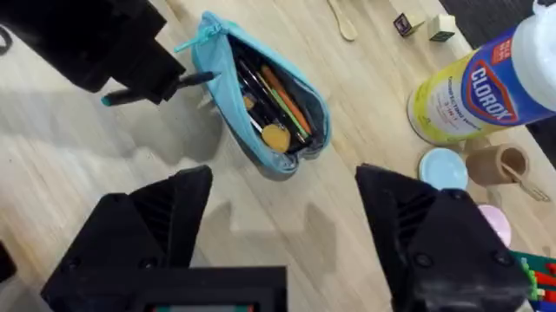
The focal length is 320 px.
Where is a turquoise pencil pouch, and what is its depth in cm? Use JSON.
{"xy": [260, 103], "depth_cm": 42.4}
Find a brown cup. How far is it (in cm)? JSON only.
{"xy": [499, 162], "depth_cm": 45.2}
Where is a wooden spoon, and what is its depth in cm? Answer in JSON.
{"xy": [342, 20], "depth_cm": 50.4}
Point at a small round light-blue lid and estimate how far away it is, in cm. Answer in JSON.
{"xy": [443, 167], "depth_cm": 48.3}
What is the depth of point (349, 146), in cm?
47.3
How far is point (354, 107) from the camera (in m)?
0.485
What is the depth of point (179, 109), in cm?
43.3
